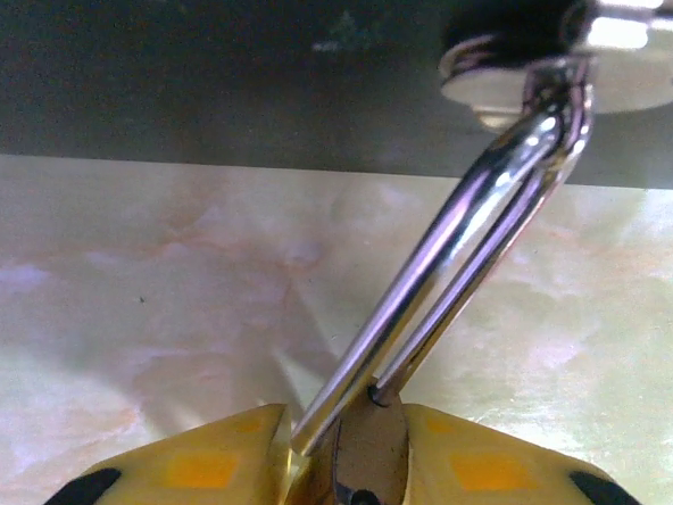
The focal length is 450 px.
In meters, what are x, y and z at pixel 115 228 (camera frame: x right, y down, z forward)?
(-0.047, -0.005, 0.095)

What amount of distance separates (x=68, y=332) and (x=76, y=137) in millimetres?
41

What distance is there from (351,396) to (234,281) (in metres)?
0.04

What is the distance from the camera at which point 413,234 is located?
0.330ft

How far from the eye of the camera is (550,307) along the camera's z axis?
103 millimetres

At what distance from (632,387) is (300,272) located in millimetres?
82

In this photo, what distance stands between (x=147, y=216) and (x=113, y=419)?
0.04 meters

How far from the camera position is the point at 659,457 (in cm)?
10.3

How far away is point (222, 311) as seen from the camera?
0.10m

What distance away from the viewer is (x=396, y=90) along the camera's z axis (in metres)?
0.07

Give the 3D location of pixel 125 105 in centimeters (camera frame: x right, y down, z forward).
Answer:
(-3.4, -2.4, 7.1)

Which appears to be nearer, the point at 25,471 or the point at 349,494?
the point at 349,494

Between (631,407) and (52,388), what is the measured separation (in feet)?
0.43

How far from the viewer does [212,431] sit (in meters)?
0.08

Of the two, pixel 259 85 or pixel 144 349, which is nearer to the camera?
pixel 259 85

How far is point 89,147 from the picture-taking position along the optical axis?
0.293ft

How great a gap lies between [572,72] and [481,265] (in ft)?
0.09

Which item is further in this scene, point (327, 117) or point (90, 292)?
point (90, 292)

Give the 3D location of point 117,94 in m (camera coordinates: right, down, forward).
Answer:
(-0.033, -0.024, 0.068)

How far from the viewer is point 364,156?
0.296ft

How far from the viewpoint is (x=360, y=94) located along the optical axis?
6.6 centimetres
